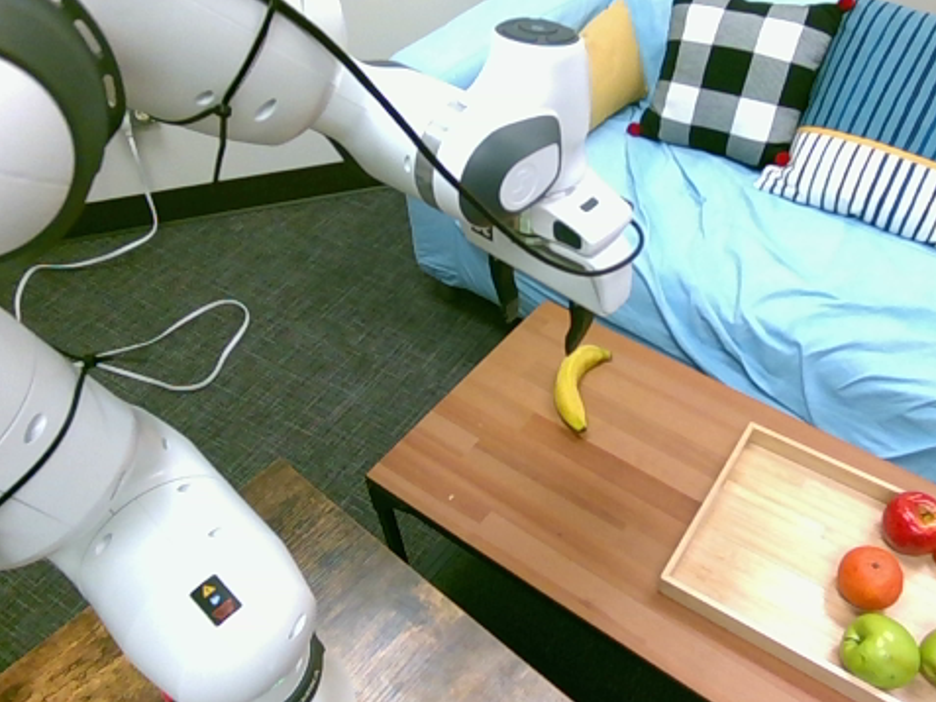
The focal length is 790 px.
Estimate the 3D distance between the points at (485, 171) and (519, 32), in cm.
12.3
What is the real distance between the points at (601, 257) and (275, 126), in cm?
36.6
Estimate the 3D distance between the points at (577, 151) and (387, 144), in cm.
16.8
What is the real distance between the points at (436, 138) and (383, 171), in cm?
7.4
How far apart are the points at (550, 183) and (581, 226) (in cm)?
6.9
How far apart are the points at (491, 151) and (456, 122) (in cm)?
4.0
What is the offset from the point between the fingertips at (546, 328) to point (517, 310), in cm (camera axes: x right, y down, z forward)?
-3.4, -2.1, 1.2
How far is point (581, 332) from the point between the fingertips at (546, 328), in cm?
5.8
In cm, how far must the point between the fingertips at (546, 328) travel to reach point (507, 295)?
5.9
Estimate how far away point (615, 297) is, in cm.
76.0
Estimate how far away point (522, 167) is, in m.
0.614
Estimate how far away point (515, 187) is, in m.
0.620
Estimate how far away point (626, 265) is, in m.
0.753
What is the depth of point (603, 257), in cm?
72.6
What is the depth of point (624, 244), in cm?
74.2
